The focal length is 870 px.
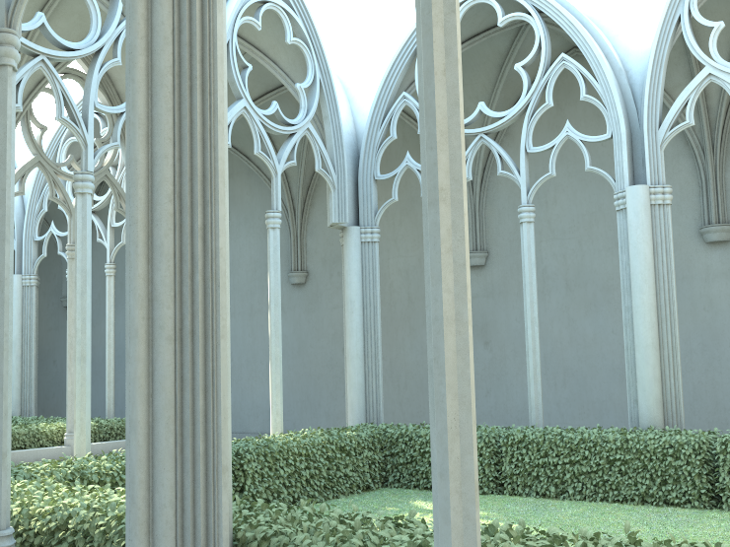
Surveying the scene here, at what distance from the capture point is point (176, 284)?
14.7ft

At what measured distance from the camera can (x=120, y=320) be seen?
78.2 ft

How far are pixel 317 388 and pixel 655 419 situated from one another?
32.5ft

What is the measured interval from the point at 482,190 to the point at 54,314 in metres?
14.2

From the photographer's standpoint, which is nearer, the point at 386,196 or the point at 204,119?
the point at 204,119

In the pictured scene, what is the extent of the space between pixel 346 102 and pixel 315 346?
6.62 m

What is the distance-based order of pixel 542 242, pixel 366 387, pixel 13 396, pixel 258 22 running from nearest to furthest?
pixel 258 22, pixel 366 387, pixel 542 242, pixel 13 396

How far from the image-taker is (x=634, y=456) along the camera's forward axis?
10538 millimetres

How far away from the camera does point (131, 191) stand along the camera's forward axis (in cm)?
448

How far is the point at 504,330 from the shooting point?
56.9ft

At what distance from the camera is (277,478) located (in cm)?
1060

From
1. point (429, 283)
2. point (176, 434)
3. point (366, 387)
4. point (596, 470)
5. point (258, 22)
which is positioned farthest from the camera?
point (366, 387)

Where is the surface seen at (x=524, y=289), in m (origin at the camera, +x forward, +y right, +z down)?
(12.68, 2.29, 0.23)

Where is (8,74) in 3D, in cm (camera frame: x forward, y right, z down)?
(573, -236, -132)

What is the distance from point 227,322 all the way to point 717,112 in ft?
41.5

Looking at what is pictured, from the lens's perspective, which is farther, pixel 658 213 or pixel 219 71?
pixel 658 213

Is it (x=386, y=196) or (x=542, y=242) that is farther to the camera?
(x=386, y=196)

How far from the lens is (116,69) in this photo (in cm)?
1586

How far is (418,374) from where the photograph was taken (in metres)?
18.4

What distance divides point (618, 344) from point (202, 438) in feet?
42.2

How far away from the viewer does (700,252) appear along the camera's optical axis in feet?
50.4

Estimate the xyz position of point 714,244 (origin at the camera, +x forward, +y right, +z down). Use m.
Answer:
(15.26, 6.01, -0.49)

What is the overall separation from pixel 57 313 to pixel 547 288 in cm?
1520
